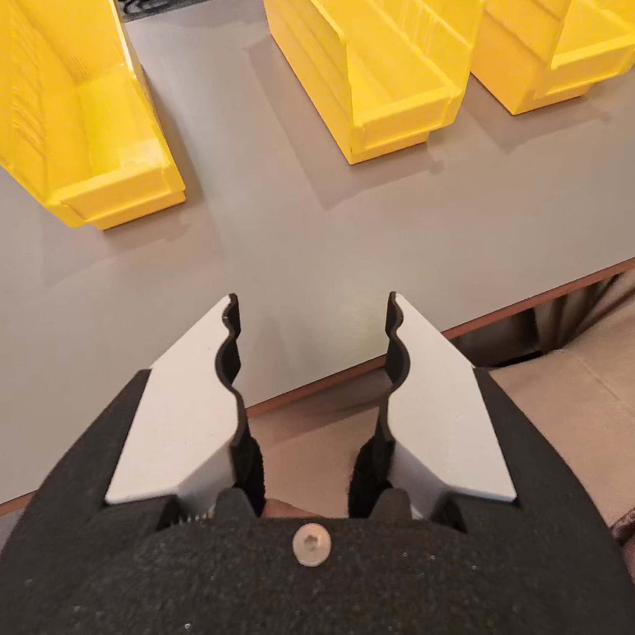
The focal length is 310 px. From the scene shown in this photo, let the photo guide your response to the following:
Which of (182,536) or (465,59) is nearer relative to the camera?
(182,536)

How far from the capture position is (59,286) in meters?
0.26

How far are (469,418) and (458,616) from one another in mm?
42

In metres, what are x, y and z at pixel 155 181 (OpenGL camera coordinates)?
(-0.129, 0.107, -0.251)

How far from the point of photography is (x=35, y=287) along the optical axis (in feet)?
0.86

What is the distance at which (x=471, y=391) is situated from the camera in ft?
0.27

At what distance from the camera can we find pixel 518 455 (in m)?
0.07

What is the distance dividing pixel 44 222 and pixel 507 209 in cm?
41.5

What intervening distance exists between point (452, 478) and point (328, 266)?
205 millimetres

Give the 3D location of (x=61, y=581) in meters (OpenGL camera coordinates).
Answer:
(-0.040, -0.041, -0.047)

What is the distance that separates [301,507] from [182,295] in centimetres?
18.3

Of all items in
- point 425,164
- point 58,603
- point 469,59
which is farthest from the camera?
point 425,164

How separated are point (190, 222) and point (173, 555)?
280mm

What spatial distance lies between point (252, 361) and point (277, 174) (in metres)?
0.18

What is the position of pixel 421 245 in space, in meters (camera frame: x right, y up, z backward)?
(0.084, 0.058, -0.254)

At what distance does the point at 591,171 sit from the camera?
0.28 meters

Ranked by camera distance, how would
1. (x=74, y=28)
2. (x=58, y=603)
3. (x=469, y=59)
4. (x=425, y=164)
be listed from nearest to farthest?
(x=58, y=603)
(x=469, y=59)
(x=425, y=164)
(x=74, y=28)

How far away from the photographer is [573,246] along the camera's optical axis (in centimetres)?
24.4

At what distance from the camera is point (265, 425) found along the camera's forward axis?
253mm

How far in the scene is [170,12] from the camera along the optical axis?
45.6cm

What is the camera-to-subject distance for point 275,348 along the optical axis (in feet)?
0.73

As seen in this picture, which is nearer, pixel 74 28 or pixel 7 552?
pixel 7 552
